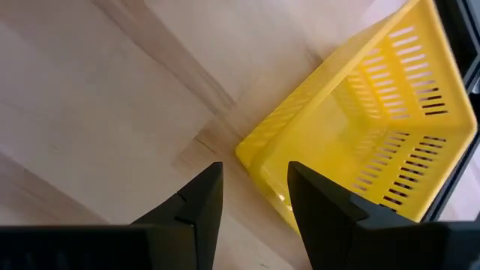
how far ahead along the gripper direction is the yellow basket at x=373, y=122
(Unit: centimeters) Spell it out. eleven centimetres
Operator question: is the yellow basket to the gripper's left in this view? nope
